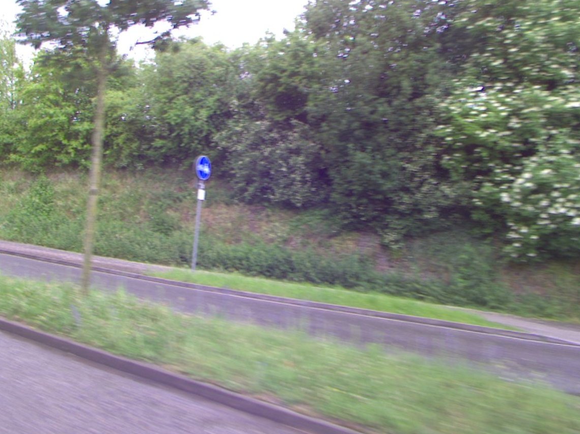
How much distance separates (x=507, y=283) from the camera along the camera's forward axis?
1392cm

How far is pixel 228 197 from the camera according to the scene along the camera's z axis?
1796cm

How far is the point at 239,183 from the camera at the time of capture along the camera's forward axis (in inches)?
672

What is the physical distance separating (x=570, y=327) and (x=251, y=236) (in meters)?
9.24

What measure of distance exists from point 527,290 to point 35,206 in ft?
60.2

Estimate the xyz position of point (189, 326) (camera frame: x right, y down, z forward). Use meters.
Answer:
(-1.26, 1.31, 6.10)

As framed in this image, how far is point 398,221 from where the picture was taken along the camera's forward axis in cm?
1518

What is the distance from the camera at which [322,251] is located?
49.9 feet

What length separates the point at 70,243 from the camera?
704 inches

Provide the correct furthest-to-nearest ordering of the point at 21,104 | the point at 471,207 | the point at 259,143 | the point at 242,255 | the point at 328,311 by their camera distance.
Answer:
the point at 21,104, the point at 259,143, the point at 242,255, the point at 471,207, the point at 328,311

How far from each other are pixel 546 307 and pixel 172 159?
1361cm

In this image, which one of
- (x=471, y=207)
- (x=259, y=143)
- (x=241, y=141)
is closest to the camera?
(x=471, y=207)

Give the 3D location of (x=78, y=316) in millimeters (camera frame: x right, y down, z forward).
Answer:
(-2760, 1254, 6260)

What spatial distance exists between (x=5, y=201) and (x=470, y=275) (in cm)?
1955

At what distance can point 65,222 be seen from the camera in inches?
777

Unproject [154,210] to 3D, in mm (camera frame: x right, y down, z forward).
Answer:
(-5082, -229, 18366)

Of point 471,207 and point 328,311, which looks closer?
point 328,311

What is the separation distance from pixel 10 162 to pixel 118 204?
7.94 meters

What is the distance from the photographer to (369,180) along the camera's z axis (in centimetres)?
1458

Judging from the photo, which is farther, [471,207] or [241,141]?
[241,141]

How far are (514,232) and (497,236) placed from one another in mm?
418

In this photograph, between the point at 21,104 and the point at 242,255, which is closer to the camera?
the point at 242,255

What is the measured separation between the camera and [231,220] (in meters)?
17.4
